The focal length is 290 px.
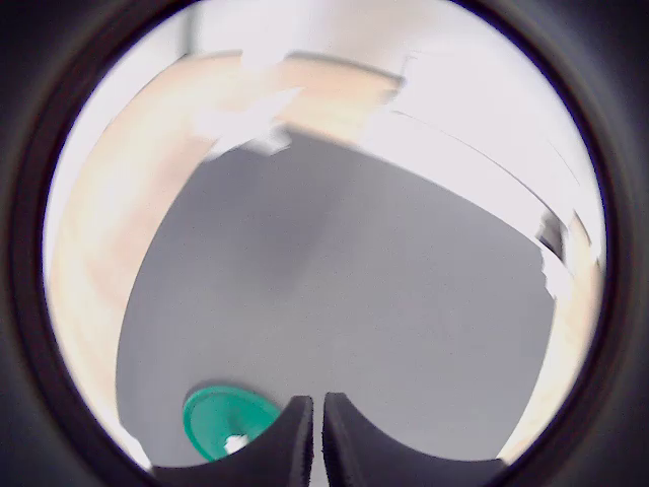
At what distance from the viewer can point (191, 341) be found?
0.167 m

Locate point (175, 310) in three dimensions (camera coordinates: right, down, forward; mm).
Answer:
(-109, 43, 173)

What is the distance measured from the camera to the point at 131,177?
0.213m

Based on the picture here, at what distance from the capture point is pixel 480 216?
0.213 meters

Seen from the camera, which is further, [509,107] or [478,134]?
[478,134]

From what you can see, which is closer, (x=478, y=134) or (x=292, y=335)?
(x=292, y=335)

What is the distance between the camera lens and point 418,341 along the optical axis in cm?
17.6

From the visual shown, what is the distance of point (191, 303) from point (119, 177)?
0.631 feet

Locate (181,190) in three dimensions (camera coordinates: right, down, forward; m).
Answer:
(-0.124, -0.052, 0.207)

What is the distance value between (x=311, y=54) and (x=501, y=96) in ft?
0.785

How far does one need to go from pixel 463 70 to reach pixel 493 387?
307 millimetres

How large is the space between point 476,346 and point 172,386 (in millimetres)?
229

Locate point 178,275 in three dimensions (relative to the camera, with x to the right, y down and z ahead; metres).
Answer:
(-0.108, 0.017, 0.183)

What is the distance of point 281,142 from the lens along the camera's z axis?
0.740 ft

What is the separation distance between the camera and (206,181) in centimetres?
21.0

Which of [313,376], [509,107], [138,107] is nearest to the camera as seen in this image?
[313,376]

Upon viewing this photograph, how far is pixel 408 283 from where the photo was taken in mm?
190

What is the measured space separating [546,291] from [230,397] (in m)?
0.298

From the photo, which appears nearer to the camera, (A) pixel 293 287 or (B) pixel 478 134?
(A) pixel 293 287

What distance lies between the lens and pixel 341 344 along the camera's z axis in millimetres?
174

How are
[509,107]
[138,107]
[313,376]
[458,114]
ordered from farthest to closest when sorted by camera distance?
[138,107]
[458,114]
[509,107]
[313,376]

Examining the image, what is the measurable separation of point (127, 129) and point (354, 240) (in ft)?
1.174

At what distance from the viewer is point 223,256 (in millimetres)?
190
